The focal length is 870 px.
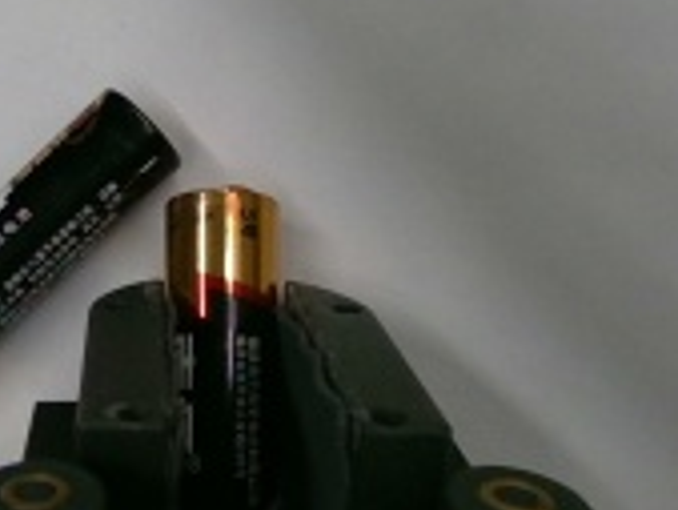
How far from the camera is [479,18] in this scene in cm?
12.4

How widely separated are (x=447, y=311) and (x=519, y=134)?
2.5 cm

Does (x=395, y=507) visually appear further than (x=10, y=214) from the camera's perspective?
No

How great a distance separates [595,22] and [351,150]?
3.6cm

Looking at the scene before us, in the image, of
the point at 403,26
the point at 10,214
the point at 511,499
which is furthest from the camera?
the point at 403,26

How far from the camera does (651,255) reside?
0.387ft

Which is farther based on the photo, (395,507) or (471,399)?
(471,399)

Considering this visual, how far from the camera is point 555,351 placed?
0.115m

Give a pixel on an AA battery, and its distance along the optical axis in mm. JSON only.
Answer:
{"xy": [218, 391], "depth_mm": 84}

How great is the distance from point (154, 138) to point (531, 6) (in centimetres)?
5.4

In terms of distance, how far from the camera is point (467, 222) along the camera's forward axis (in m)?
0.118

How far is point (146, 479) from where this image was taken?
0.068m

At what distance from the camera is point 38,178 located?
0.105 meters

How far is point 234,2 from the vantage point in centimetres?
12.3

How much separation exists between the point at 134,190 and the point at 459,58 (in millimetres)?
47

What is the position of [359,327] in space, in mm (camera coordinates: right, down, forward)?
(2, 7, 87)

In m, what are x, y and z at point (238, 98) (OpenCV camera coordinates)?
(-0.014, -0.021, 0.120)

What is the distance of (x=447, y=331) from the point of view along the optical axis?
0.375 feet
